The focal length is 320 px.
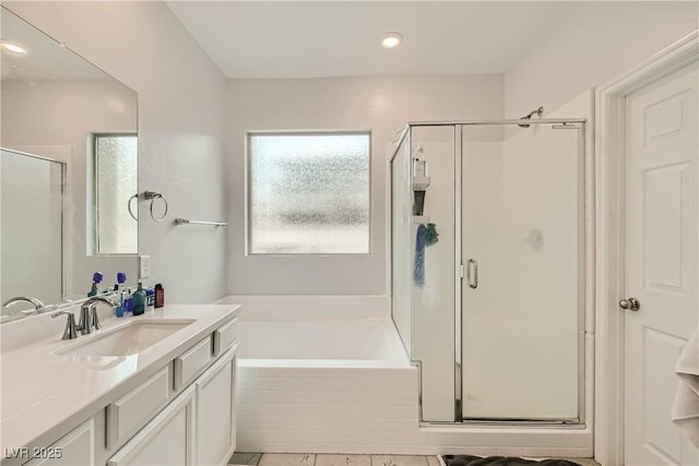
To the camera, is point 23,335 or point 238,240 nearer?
point 23,335

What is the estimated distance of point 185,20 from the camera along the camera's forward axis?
6.93 feet

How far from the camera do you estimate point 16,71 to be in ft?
3.61

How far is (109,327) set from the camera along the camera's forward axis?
52.1 inches

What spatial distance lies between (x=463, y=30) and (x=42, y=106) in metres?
2.41

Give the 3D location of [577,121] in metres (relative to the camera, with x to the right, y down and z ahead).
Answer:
(1.34, -0.65, 1.87)

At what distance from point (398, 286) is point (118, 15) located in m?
2.43

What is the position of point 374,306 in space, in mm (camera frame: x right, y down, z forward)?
(222, 661, 2869)

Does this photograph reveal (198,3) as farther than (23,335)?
Yes

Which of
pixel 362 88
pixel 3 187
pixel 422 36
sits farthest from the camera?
pixel 362 88

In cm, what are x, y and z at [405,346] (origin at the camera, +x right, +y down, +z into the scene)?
(38, 76, 213)

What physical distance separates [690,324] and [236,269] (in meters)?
2.95

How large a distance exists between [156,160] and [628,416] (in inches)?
117

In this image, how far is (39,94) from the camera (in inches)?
46.8

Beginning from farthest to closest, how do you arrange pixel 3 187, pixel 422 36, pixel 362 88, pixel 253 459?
pixel 362 88
pixel 422 36
pixel 253 459
pixel 3 187

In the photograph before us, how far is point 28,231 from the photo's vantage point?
45.0 inches

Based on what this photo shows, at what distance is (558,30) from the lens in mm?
2092

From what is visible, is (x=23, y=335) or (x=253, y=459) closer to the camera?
(x=23, y=335)

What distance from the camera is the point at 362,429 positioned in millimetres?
1825

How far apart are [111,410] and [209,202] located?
1.94 meters

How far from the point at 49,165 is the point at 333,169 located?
208 centimetres

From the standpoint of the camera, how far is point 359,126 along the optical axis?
2.88 meters

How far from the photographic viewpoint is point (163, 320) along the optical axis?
147 centimetres
